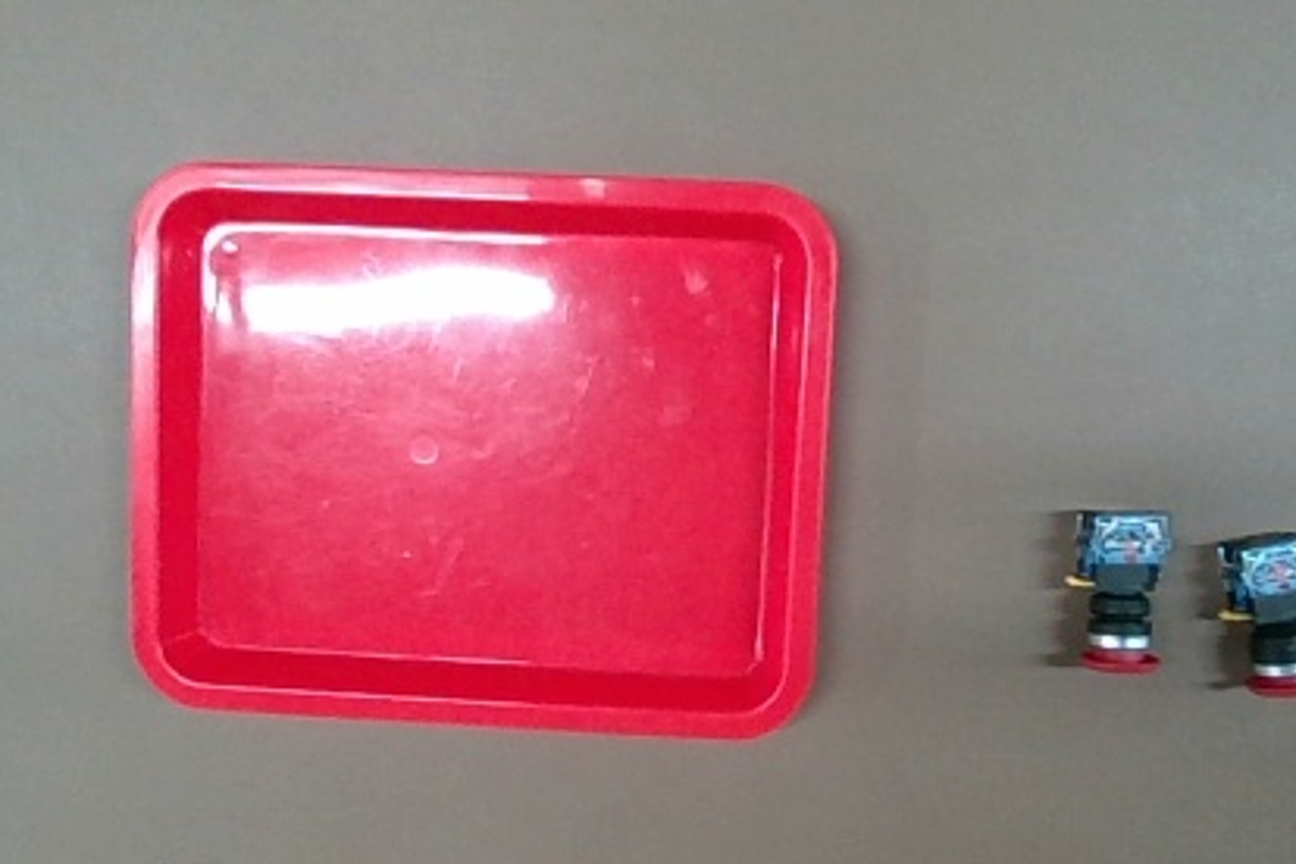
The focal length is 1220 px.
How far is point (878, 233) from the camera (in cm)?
59.0
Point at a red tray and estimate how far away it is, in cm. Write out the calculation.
Position in the image: (486, 430)
Opposite edges: (132, 437), (820, 463)
Apparent span = sqrt((820 - 132)^2 + (463 - 437)^2) = 688 px
True span: about 33.2 cm
Distance = focal length * true span / apparent span = 1220 * 33.2 / 688 = 58.9 cm
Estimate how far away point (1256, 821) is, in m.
0.618
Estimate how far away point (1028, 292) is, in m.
0.592
